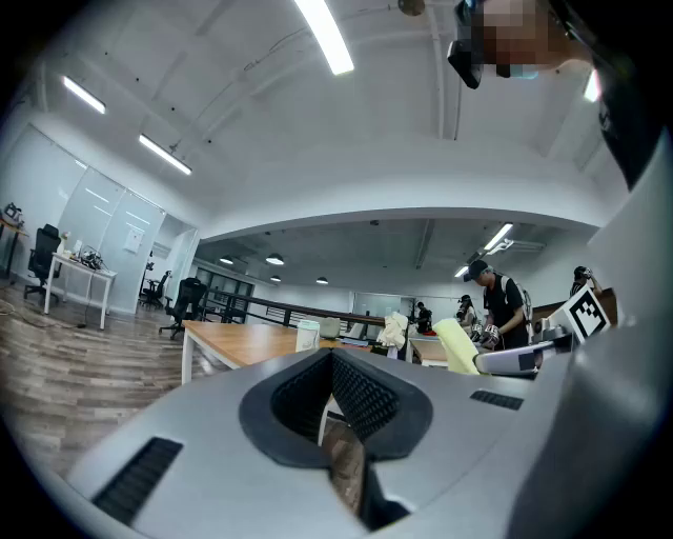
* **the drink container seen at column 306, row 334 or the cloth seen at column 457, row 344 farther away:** the drink container
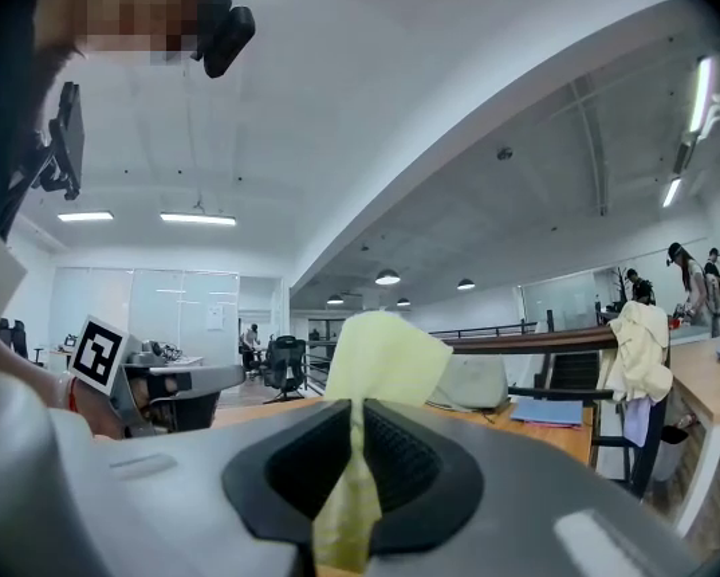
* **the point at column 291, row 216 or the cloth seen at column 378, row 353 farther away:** the point at column 291, row 216
